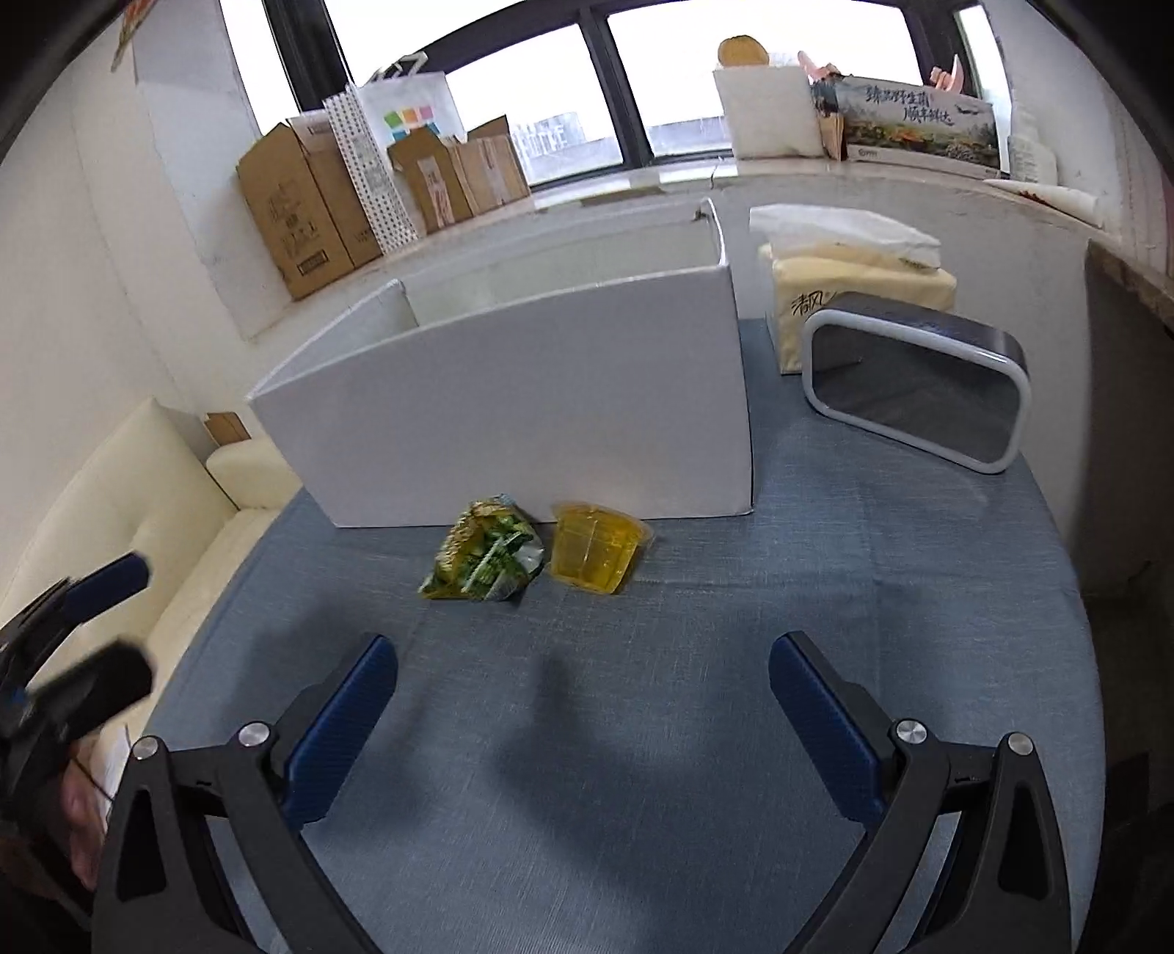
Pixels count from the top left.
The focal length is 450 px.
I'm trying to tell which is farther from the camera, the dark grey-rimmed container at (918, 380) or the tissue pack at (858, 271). The tissue pack.
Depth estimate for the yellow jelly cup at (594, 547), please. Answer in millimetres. 186 mm.
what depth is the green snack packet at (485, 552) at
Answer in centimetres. 20.4 cm.
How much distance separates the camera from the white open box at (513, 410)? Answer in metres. 0.189 m.
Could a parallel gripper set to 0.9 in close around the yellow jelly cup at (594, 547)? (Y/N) N.
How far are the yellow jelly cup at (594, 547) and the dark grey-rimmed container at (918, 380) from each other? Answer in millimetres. 187 mm.
